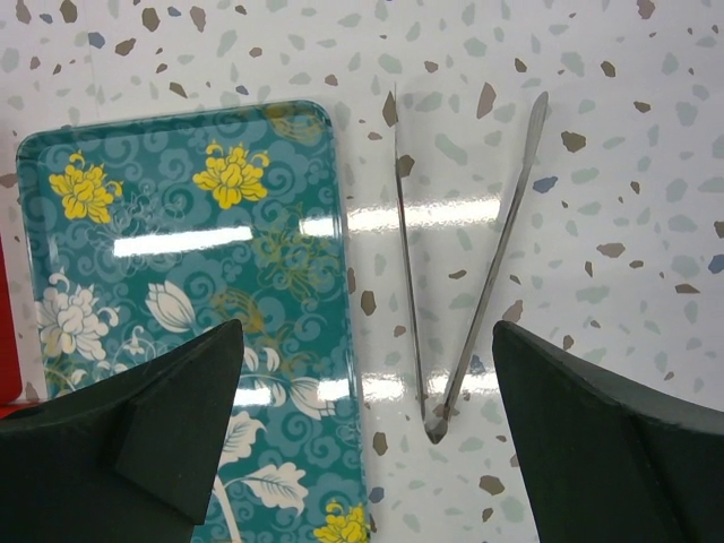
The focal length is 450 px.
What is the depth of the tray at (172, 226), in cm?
39.7
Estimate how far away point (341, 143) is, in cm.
35.5
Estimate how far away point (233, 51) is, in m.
0.36
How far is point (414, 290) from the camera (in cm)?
35.9
